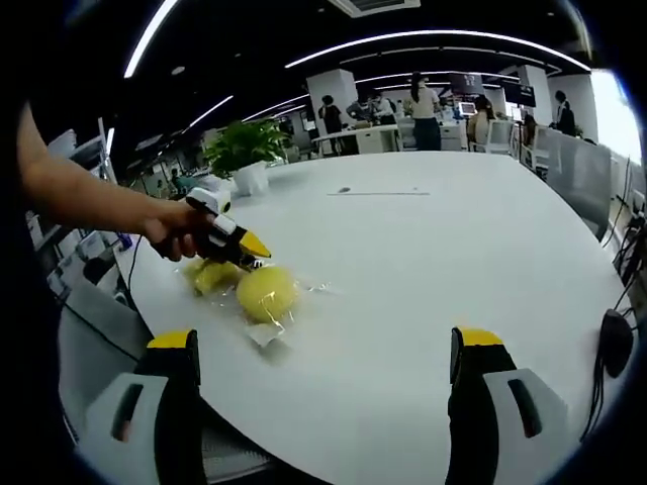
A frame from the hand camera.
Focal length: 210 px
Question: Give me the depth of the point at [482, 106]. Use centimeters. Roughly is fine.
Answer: About 154 cm

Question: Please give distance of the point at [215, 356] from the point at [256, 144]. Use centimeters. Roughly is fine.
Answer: About 77 cm

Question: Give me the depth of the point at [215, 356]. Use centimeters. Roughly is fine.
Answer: About 21 cm

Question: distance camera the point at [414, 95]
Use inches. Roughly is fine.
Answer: About 76 in

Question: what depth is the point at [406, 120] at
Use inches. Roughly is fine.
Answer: About 98 in

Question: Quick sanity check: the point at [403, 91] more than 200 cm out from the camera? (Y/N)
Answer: Y

